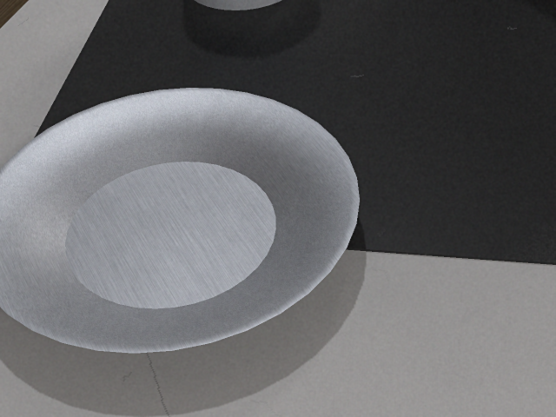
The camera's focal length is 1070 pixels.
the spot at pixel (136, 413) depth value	35.7 centimeters
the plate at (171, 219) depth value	41.8 centimeters
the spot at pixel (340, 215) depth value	39.4 centimeters
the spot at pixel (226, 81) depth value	49.1 centimeters
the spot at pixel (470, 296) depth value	38.4 centimeters
